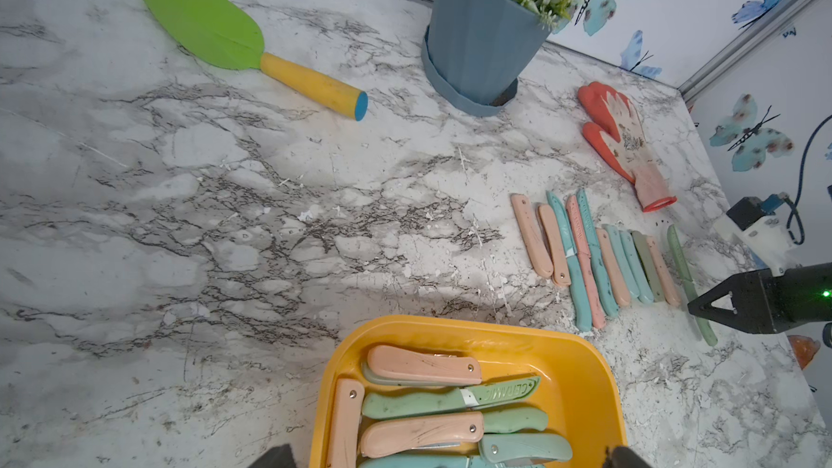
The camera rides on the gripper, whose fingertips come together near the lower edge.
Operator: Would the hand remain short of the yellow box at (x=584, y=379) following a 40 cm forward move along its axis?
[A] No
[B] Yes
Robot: A
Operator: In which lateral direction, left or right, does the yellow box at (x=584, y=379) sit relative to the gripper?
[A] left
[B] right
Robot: B
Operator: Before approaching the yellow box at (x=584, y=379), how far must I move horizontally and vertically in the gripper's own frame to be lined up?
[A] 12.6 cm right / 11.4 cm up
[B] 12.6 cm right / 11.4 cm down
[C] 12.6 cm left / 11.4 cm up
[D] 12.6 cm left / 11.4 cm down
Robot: B
